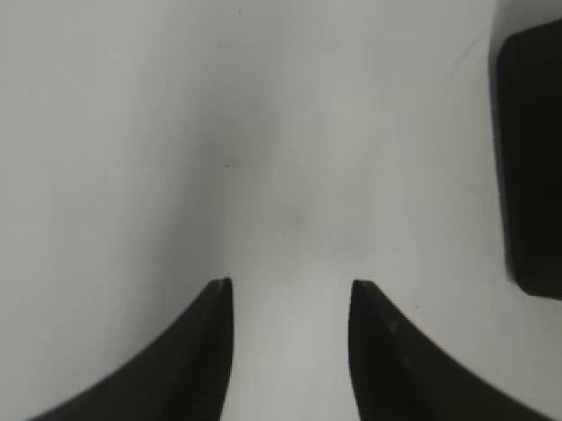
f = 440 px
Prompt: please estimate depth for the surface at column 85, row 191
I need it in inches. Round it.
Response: 11 in

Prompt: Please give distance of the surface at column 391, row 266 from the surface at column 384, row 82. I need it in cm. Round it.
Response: 11 cm

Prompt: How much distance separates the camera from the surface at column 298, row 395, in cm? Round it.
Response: 28 cm

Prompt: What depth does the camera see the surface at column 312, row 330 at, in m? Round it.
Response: 0.28 m

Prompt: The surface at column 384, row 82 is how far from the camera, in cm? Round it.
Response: 27 cm

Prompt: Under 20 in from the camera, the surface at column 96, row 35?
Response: Yes

